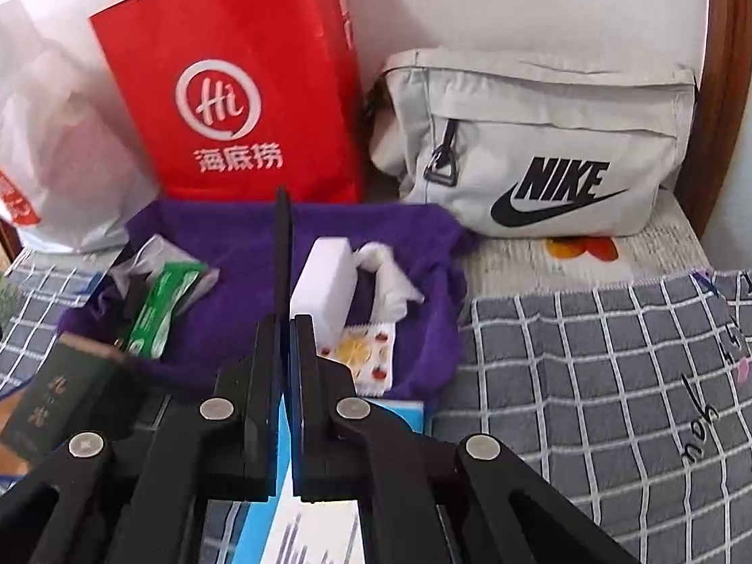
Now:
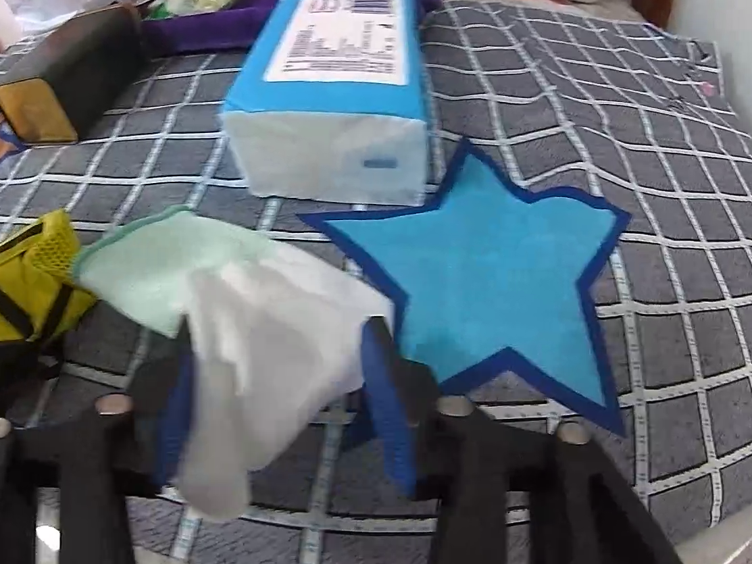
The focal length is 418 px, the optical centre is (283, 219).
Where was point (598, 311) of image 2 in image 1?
out of view
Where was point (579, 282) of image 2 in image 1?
out of view
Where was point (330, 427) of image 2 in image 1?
out of view
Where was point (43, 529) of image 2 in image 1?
out of view
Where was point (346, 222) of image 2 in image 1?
out of view
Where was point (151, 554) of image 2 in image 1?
out of view
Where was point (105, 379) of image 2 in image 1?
out of view
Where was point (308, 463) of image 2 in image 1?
out of view
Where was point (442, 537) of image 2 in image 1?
on the gripper
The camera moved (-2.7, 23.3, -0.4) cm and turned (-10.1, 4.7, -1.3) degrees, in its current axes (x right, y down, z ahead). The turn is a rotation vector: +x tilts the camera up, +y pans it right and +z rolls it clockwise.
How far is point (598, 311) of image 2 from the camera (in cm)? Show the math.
Match in image 1: out of view, so can't triangulate
Estimated depth ≈ 13.6 cm
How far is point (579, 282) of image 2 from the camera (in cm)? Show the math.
Match in image 1: out of view, so can't triangulate
Estimated depth ≈ 14.5 cm
